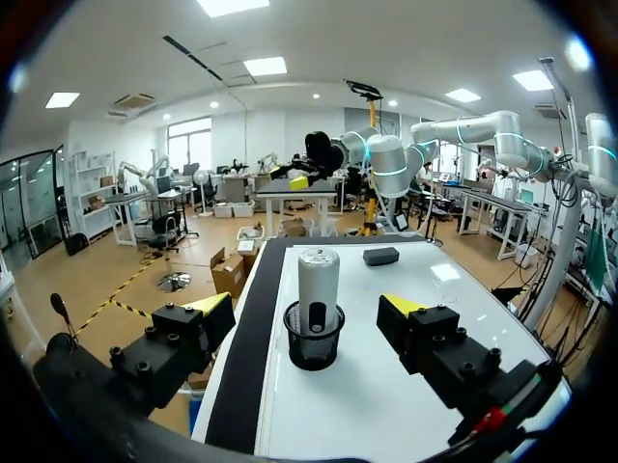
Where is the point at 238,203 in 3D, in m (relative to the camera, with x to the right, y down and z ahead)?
(-1.429, -0.454, 3.983)

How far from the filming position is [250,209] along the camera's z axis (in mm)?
3738

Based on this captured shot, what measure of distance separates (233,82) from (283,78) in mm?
937

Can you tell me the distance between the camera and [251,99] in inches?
152.66

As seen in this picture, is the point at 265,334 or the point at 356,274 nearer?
the point at 265,334

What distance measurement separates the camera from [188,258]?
216.6 centimetres

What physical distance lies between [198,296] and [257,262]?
1.304 meters

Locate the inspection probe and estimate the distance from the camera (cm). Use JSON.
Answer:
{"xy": [319, 278], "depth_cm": 22.2}

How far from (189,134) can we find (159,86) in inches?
104.58

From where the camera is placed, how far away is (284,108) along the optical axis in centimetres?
457.5

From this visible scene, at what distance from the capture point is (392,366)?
255mm

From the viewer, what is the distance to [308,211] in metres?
4.099

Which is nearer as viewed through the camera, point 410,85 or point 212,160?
point 410,85

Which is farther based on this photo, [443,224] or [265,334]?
[443,224]

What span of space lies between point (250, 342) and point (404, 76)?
12.766 feet

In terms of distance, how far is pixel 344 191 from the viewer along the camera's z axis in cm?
411.5

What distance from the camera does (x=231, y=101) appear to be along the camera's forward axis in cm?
378.6

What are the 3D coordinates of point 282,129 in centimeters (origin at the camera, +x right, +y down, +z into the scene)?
(-65.0, -242.6, 475.6)
